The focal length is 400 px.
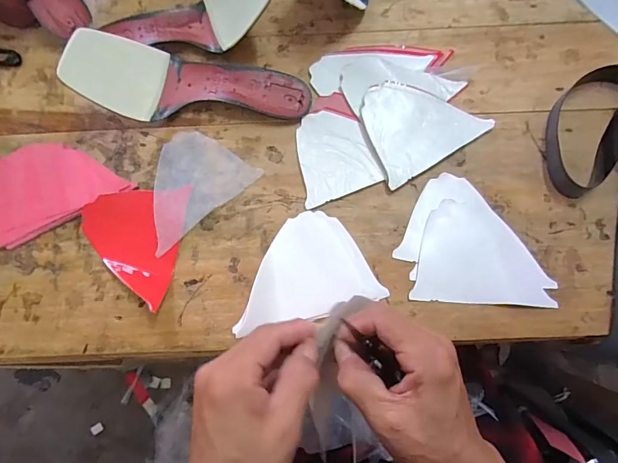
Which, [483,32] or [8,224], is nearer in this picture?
[8,224]

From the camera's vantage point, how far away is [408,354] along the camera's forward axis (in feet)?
0.780

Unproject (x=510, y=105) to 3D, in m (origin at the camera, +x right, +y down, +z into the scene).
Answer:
(0.225, -0.140, 0.447)

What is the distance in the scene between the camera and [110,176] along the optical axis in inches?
16.55

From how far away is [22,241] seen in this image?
15.77 inches

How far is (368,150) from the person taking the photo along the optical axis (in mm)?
423

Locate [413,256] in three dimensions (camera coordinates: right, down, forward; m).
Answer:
(0.101, 0.024, 0.390)

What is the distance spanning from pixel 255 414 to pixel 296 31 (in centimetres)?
43.5

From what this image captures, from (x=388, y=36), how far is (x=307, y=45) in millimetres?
98

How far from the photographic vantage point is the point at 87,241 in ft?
1.320

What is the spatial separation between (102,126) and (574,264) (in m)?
0.513

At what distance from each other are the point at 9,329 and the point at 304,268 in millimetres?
282

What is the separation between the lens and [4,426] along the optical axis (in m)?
0.961

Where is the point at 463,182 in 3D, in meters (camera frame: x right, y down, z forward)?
(0.161, -0.051, 0.416)

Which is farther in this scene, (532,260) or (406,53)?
(406,53)

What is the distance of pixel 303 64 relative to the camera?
1.542 ft

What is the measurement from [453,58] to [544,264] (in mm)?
255

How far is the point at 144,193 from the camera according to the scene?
0.417 metres

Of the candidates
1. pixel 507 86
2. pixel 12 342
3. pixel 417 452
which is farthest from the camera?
pixel 507 86

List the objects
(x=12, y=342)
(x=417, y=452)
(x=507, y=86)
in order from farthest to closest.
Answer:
(x=507, y=86), (x=12, y=342), (x=417, y=452)

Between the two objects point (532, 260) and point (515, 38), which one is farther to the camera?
point (515, 38)

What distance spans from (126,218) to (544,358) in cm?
76.4

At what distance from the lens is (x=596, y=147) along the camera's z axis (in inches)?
16.94
